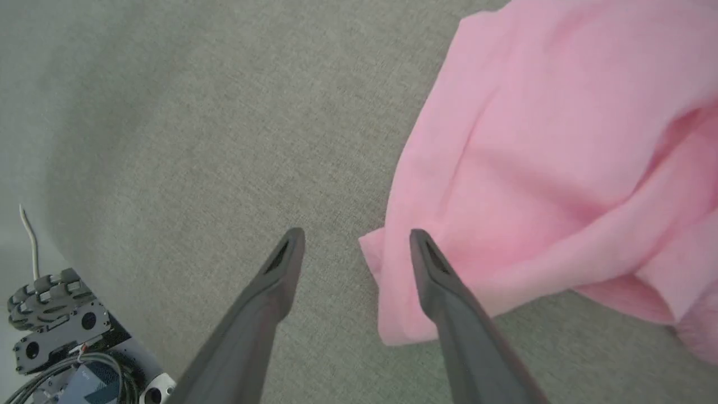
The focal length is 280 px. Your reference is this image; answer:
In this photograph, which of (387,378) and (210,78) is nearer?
(387,378)

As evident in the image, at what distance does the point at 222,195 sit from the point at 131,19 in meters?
0.169

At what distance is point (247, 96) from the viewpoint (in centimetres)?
17.1

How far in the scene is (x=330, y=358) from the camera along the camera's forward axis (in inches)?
5.49

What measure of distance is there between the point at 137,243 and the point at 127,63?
0.132 meters

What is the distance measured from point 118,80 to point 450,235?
24.7 cm

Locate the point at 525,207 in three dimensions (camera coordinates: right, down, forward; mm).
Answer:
(75, 3, 122)

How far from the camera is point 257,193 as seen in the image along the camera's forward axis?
0.159 m

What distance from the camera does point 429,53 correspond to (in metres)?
0.164

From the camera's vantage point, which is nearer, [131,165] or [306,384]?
[306,384]

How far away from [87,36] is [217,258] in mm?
219

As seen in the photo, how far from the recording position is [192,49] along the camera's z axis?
0.607 feet

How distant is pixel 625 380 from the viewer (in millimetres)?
119

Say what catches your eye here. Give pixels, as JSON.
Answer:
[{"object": "garment", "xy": [561, 141]}]

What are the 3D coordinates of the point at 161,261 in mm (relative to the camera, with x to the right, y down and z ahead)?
(-118, 36, 165)

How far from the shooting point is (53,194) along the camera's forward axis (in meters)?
0.189

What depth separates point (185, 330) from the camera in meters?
0.158

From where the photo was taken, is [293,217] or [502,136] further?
[293,217]
